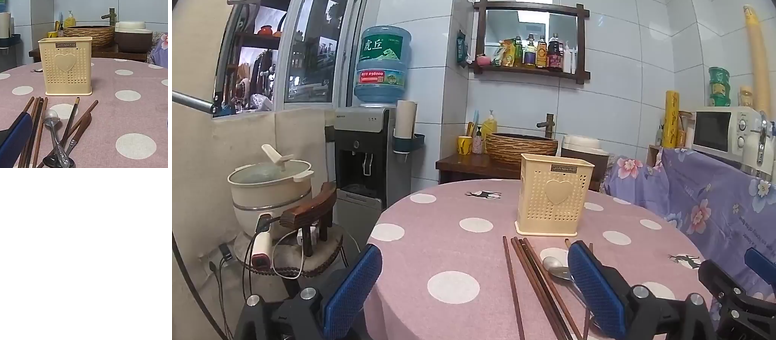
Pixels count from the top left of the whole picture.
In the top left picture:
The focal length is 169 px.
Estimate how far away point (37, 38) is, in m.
1.236
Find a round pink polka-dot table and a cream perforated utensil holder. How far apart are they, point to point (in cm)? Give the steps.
Round pink polka-dot table: at (149, 107), depth ≈ 39.5 cm
Cream perforated utensil holder: at (67, 66), depth ≈ 44.0 cm
Offset across the image ≈ 23.1 cm
Depth offset = 44.0 − 39.5 = 4.5 cm
Distance = √(offset across the image² + depth offset²) = √(23.1² + 4.5²) = 23.5 cm
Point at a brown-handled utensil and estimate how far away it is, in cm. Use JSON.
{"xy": [82, 130], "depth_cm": 30.5}
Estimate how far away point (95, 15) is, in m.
1.442
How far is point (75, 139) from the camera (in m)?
0.279
